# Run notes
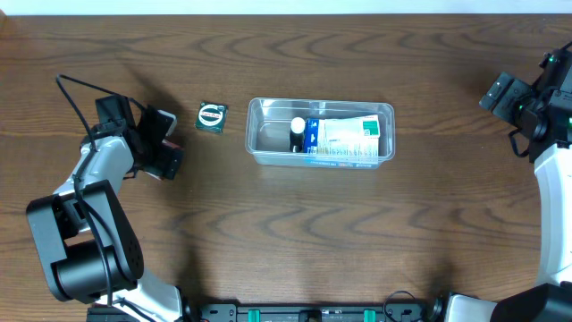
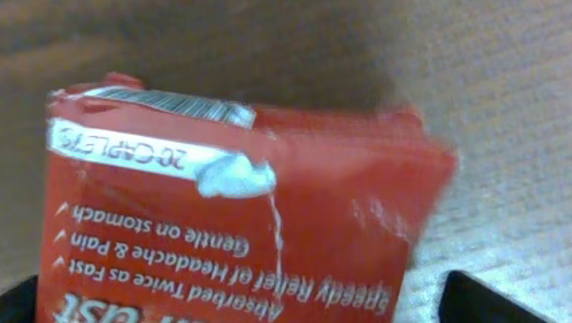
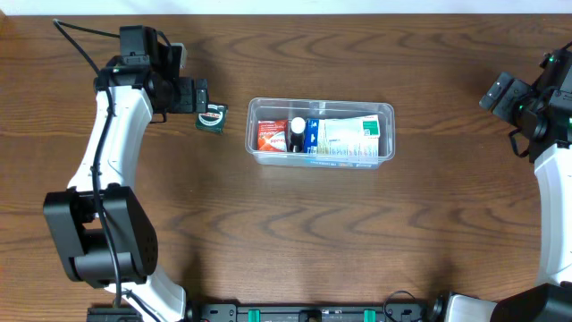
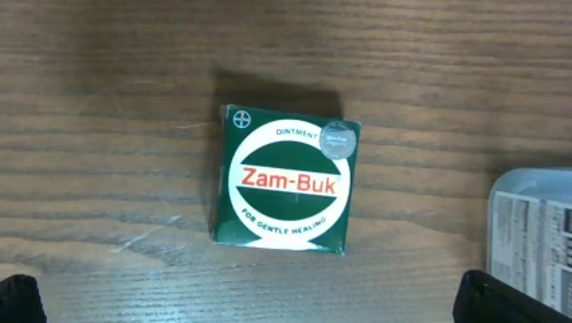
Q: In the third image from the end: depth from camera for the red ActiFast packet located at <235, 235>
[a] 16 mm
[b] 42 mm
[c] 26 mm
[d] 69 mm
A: [d]
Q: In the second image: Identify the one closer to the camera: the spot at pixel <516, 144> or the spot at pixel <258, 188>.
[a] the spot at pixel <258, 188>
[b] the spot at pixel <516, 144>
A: [a]
